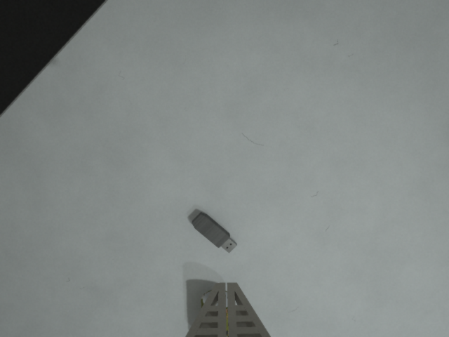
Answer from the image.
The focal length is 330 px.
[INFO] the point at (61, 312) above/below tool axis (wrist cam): down 163mm
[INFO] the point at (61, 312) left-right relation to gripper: left
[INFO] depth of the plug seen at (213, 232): 320mm
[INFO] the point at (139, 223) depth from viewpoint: 325mm
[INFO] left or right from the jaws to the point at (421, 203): right
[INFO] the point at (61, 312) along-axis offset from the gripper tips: 168mm
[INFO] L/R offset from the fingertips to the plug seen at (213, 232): left 10mm
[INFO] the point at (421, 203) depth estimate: 322mm
